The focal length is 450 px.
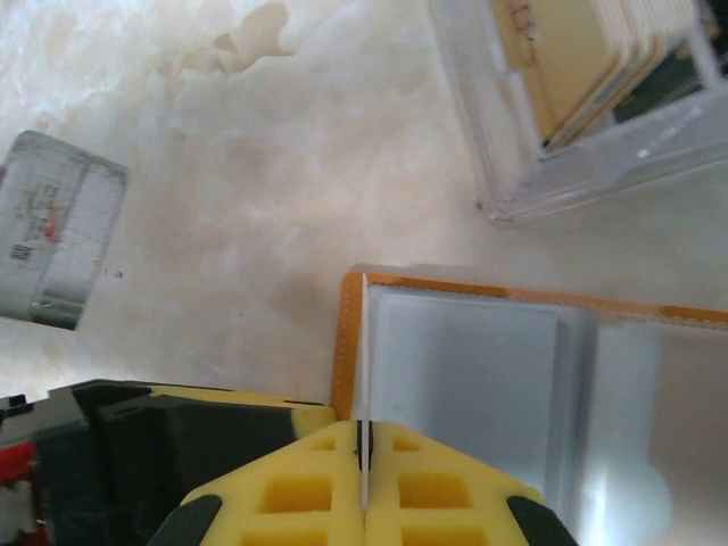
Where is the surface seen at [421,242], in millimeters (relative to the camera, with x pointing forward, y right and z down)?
(157, 20, -12)

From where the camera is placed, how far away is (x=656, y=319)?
0.127 meters

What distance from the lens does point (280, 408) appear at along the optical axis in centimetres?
12.6

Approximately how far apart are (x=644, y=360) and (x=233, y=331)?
14.8cm

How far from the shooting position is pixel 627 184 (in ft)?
0.433

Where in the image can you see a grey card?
[58,229]

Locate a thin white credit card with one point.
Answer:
(362, 341)

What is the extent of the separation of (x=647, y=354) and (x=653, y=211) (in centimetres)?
4.4

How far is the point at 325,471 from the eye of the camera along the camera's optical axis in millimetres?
71

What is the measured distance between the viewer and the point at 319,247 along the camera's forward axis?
0.174 meters

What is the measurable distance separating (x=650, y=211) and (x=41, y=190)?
0.531 ft

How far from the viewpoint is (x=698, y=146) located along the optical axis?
0.411ft

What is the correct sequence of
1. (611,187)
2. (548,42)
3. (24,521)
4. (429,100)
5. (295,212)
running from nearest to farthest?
(24,521) < (548,42) < (611,187) < (429,100) < (295,212)

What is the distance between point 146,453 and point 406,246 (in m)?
0.101

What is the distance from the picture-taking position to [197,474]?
0.360 ft

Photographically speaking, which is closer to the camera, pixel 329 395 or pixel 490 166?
pixel 490 166

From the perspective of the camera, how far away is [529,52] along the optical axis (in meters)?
0.113

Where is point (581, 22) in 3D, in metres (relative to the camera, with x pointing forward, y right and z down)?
(0.089, 0.044, -0.052)

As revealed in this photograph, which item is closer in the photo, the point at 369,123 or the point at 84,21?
the point at 369,123

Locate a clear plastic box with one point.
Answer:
(581, 92)
